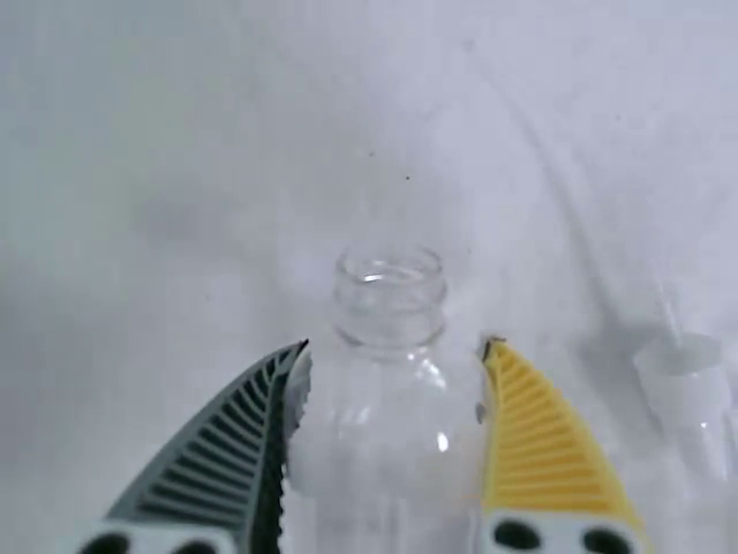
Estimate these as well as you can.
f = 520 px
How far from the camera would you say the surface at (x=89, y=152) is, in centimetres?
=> 14.5 cm.
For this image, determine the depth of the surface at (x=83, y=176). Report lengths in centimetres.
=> 14.6 cm.
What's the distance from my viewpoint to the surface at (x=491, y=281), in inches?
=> 6.2 in.
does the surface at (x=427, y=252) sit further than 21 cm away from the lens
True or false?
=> False.
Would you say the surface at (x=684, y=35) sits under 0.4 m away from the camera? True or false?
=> True.
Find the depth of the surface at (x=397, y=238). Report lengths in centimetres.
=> 15.4 cm.
